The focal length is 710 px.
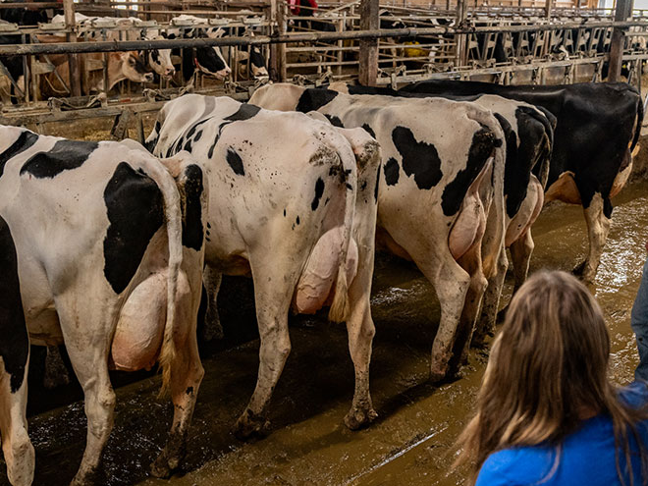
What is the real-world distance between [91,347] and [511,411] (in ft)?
8.35

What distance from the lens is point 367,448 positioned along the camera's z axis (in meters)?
4.04

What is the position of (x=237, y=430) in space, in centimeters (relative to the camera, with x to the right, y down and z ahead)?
(-49, 106, 411)

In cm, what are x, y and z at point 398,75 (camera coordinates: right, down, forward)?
(85, -193, 806)

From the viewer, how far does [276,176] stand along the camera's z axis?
396 centimetres

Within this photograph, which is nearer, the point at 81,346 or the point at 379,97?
the point at 81,346

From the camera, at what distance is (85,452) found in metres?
3.61

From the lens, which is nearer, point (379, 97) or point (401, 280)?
point (379, 97)

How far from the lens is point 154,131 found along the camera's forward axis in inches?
209

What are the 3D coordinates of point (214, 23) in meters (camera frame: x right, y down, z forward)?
(-1.70, -3.43, 11.09)

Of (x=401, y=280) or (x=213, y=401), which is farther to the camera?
(x=401, y=280)

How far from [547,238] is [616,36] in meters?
4.36

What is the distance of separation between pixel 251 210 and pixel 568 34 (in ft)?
44.9

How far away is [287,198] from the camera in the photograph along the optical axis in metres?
3.93

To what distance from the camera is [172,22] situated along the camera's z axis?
40.4ft

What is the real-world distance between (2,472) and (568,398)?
3330 millimetres

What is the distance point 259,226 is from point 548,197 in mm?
3616

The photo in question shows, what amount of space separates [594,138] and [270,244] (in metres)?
3.65

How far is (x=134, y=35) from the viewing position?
512 inches

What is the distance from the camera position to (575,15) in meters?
21.5

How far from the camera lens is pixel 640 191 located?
9.36 meters

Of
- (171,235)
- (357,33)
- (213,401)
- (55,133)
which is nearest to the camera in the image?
(171,235)

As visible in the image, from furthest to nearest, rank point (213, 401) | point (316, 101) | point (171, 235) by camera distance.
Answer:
1. point (316, 101)
2. point (213, 401)
3. point (171, 235)
